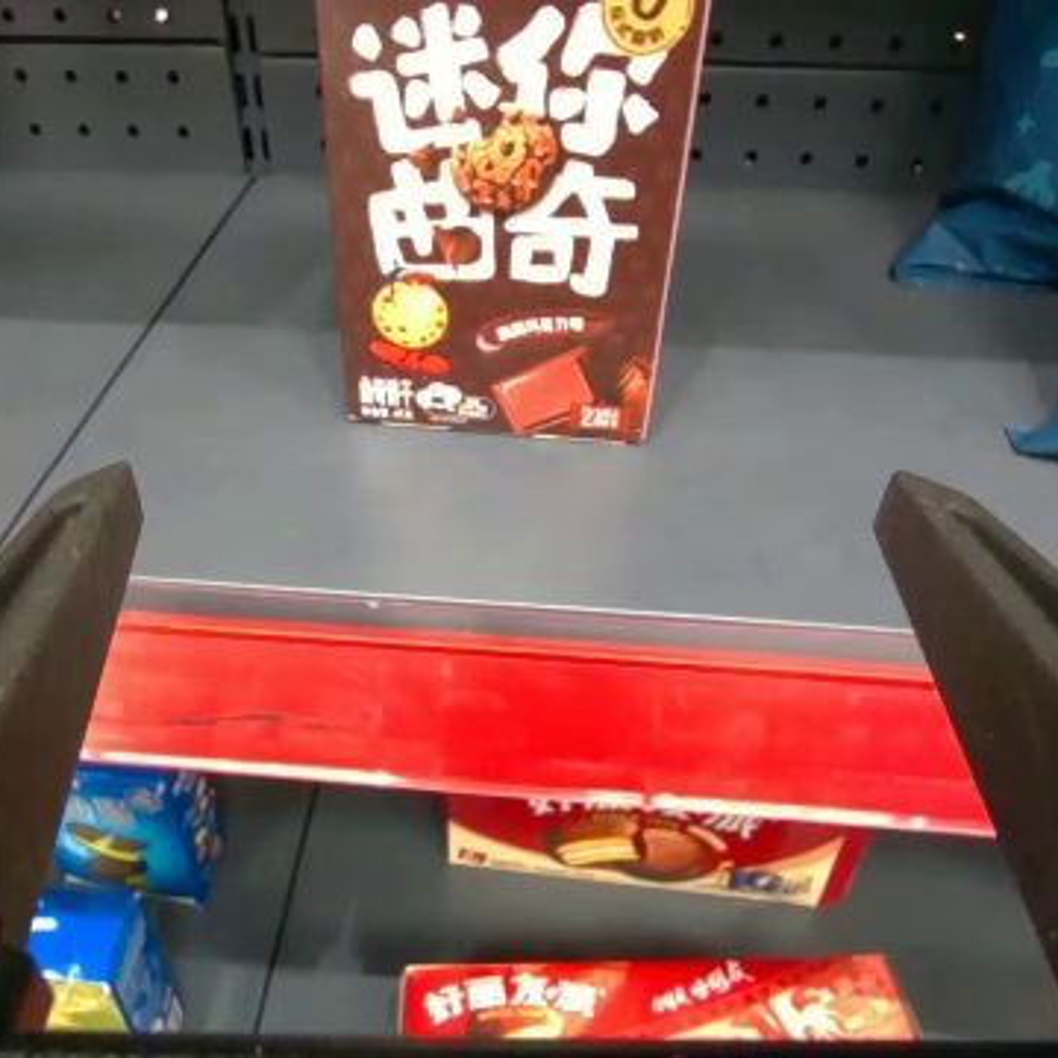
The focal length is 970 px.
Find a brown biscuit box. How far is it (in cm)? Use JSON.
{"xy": [506, 104], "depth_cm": 23.6}
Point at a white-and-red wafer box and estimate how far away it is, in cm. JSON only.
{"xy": [827, 997], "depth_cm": 48.3}
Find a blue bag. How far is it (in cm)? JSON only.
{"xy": [1030, 221], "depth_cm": 36.8}
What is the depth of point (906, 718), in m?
0.226
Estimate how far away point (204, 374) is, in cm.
32.8
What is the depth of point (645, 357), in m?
0.280
